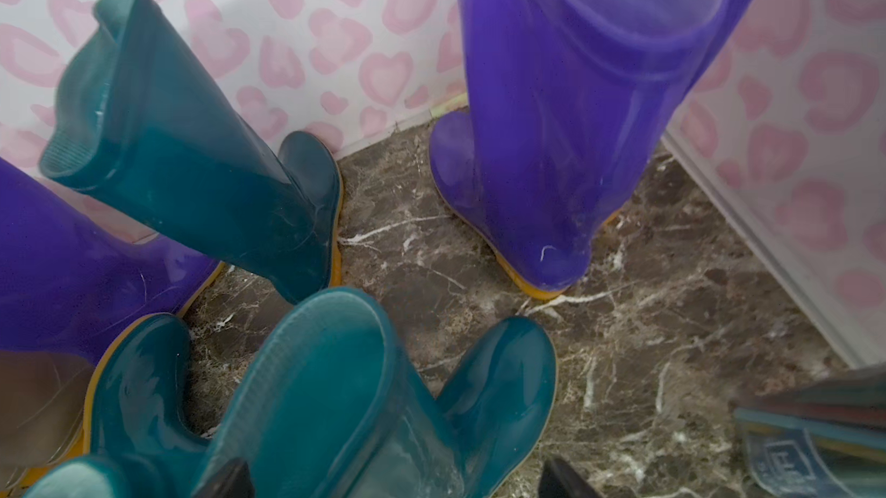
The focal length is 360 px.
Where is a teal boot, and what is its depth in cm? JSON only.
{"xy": [155, 146], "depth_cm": 21.2}
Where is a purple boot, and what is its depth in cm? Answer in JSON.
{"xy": [4, 272], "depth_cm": 30.6}
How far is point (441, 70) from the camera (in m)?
0.49
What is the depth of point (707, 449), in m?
0.28
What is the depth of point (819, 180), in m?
0.32
